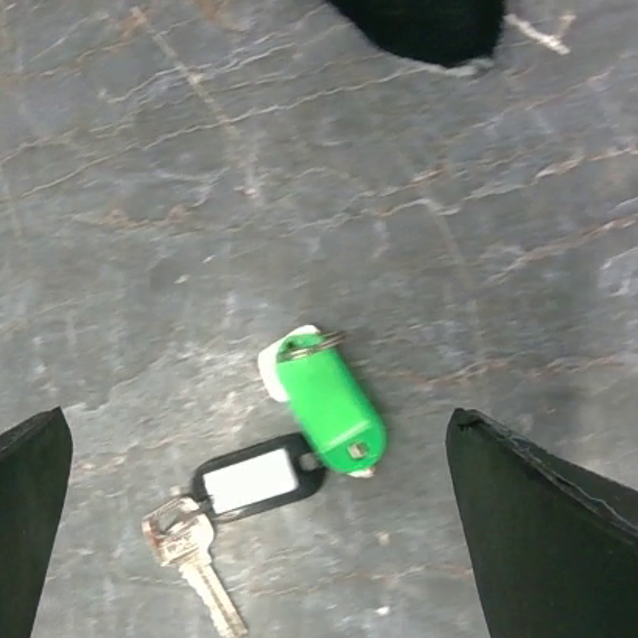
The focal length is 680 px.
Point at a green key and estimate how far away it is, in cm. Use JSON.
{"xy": [333, 410], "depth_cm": 21.2}
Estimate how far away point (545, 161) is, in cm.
19.8
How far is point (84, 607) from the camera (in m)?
0.25
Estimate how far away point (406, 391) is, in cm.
21.2
